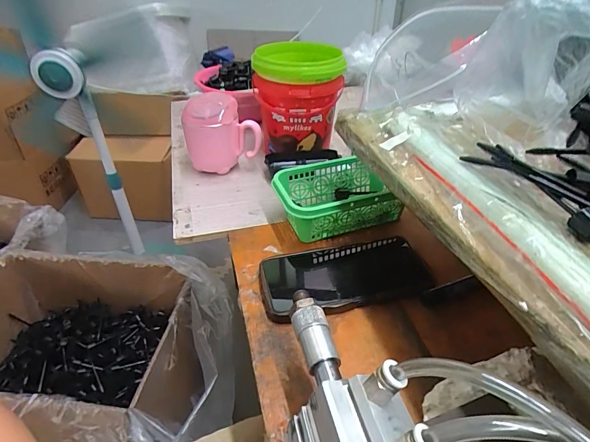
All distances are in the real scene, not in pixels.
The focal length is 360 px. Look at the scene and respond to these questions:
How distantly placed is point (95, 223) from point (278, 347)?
158.9 centimetres

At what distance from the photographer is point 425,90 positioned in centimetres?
41.8

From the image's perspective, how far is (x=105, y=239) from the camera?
59.95 inches

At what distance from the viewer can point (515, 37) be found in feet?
0.798

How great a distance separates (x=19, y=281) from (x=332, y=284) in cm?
77.9

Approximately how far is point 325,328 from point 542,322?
0.124 meters

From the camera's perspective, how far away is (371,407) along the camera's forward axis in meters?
0.179

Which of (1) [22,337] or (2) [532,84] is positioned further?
(1) [22,337]

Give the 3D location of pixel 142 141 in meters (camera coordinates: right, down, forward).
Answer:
(-0.601, -0.316, 1.435)

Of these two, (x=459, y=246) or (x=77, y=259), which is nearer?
(x=459, y=246)

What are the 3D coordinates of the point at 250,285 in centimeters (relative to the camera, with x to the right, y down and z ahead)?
(-4.5, 6.6, 36.9)

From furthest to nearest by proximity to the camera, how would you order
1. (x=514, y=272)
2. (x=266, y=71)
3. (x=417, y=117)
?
(x=266, y=71)
(x=417, y=117)
(x=514, y=272)

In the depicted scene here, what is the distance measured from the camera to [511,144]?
271 millimetres

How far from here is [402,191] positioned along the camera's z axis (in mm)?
269

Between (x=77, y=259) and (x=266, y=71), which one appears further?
(x=77, y=259)

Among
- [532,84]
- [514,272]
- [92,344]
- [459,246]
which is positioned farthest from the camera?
[92,344]

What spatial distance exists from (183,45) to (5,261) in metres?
1.037

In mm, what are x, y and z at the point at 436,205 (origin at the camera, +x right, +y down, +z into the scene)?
(94, -10, 240)

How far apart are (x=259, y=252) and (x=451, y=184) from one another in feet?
0.746

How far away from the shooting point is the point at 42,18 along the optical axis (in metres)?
0.789

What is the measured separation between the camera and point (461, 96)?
276mm

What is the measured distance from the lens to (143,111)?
1024mm
